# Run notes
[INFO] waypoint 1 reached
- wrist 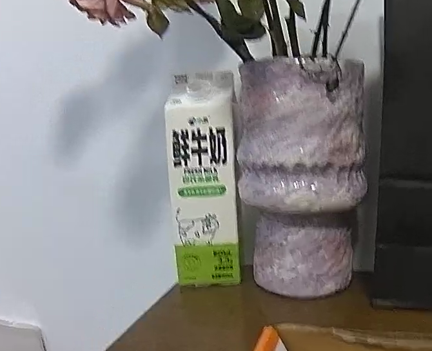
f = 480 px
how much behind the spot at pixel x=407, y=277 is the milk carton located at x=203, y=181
8.6 centimeters
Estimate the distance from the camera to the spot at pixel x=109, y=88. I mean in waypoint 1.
66.2 centimeters
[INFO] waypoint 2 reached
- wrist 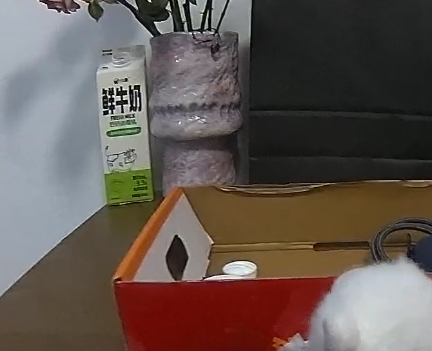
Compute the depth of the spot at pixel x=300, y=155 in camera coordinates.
65.5 centimeters
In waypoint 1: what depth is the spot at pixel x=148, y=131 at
64.8 centimeters
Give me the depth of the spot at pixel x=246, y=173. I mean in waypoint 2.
72.6 centimeters
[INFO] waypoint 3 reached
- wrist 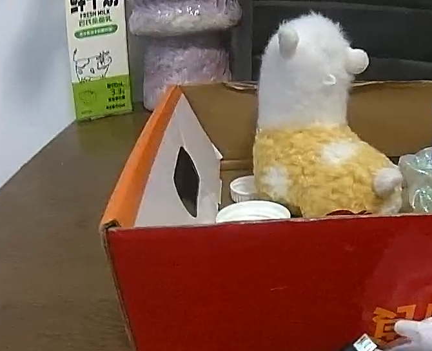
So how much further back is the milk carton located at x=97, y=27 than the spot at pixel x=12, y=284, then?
29.2 centimeters
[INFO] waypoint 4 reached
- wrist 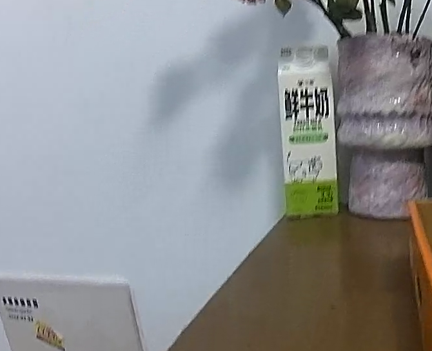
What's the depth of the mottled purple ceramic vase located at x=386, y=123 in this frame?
57.0 centimeters
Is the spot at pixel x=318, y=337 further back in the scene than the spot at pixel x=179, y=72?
no
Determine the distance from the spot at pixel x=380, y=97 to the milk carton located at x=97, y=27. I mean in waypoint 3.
35.8 centimeters
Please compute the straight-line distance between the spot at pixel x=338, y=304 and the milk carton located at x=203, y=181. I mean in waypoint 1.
19.3 centimeters
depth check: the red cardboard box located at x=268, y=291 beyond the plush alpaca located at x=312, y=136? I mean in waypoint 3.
no
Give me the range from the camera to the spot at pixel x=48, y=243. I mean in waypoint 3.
30.5 centimeters
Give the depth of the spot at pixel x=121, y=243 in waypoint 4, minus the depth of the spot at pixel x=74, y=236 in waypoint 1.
18.6 centimeters
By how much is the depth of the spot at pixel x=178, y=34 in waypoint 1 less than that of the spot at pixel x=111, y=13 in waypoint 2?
16.6 centimeters
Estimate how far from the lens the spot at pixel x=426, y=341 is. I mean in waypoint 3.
13.6 centimeters
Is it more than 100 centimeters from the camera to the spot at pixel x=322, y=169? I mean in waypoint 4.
no
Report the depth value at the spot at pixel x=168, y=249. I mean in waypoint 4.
87.8 centimeters
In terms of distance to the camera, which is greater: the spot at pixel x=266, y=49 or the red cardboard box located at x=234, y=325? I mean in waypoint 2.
the spot at pixel x=266, y=49
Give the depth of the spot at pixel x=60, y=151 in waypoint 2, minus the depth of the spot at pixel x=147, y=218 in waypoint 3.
66.0 centimeters
